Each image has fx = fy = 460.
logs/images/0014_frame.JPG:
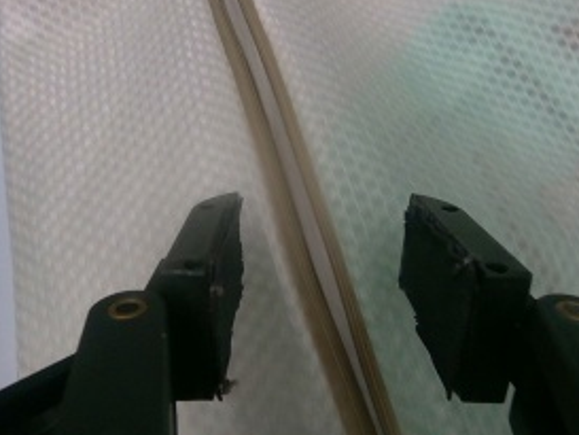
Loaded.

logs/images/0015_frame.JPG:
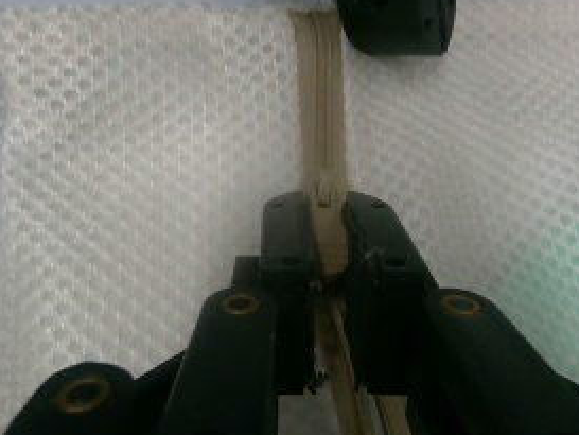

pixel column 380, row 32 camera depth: 12 cm
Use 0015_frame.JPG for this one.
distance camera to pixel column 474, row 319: 7 cm
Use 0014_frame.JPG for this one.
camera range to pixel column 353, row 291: 13 cm
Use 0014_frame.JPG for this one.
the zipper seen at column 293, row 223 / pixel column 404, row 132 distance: 5 cm
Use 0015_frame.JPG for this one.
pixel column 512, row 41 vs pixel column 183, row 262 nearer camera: pixel column 183, row 262
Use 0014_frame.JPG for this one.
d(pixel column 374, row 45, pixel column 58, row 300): 13 cm
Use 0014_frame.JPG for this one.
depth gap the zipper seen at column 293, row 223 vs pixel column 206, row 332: 6 cm
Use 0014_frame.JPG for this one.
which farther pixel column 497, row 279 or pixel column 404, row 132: pixel column 404, row 132
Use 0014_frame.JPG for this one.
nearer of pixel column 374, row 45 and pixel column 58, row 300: pixel column 58, row 300
